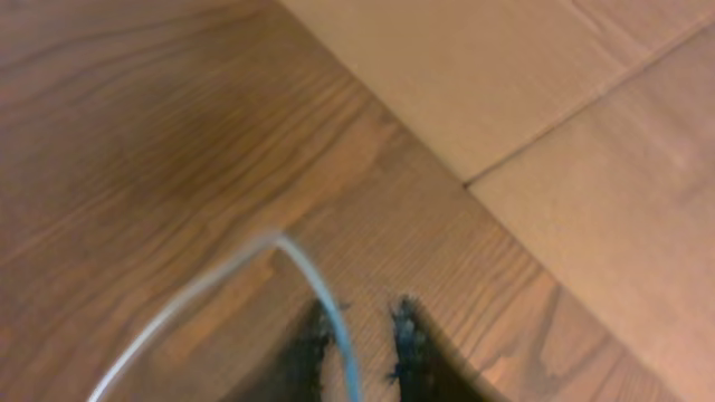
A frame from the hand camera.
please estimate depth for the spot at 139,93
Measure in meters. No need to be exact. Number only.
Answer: 0.29
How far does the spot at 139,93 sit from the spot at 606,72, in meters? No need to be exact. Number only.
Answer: 0.32
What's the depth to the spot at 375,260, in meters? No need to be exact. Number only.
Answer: 0.29
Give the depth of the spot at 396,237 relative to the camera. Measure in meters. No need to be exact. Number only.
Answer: 0.31
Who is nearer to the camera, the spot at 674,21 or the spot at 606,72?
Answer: spot at 674,21
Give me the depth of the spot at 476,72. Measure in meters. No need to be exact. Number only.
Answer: 0.26
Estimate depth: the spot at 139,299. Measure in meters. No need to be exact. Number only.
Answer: 0.24
